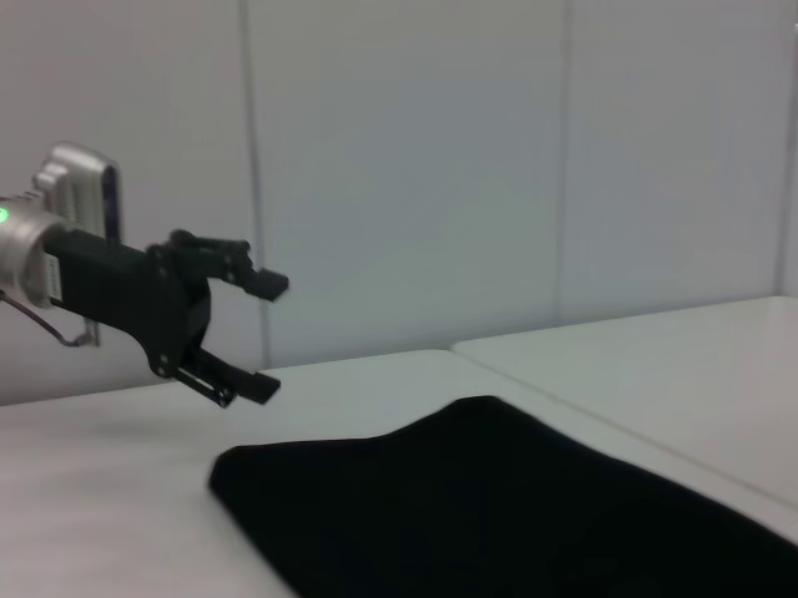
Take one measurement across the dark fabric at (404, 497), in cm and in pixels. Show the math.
Physical span ≈ 32.2 cm
Edges: (218, 497), (703, 497)
Apparent span = 703 - 218 = 485 px
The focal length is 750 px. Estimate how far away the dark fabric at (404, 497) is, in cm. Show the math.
Depth = focal length × physical span / apparent span = 750 × 32.2 / 485 = 49.8 cm
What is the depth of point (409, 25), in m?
0.828
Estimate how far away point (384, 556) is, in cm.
42.5
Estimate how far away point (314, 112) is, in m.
0.802
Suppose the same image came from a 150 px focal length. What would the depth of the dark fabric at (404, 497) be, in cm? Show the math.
Depth = focal length × physical span / apparent span = 150 × 32.2 / 485 = 10.0 cm
